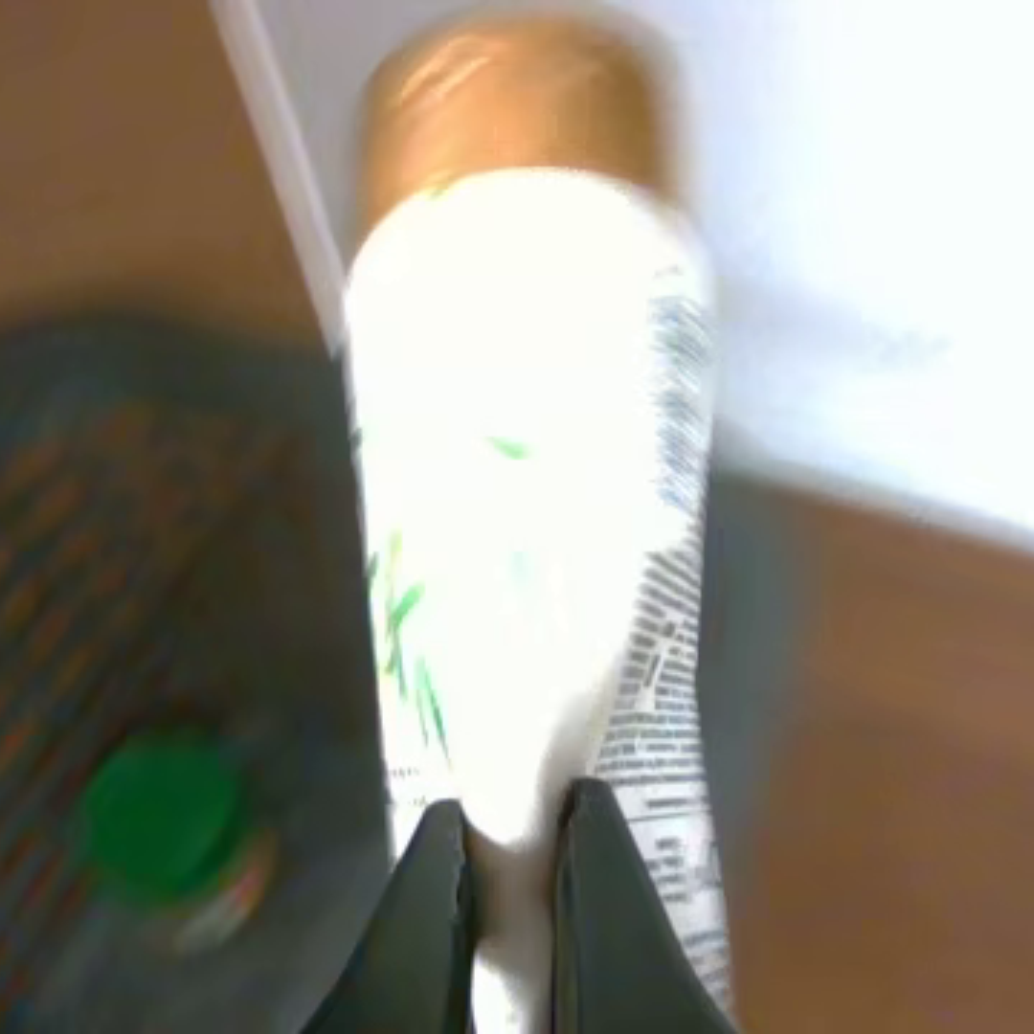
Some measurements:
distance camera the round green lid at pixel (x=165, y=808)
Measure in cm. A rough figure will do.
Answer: 39
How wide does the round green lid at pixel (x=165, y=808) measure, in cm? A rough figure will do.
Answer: 7
